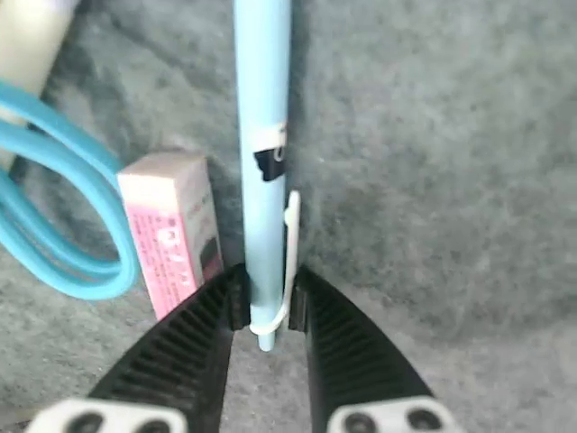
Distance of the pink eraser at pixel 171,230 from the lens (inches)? approximately 3.9in
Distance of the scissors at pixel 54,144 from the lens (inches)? approximately 3.7in
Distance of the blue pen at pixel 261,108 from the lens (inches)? approximately 3.3in
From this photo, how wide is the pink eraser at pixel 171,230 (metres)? approximately 0.021m
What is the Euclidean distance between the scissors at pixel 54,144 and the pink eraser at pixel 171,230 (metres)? approximately 0.033m
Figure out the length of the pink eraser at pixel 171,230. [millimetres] approximately 38mm
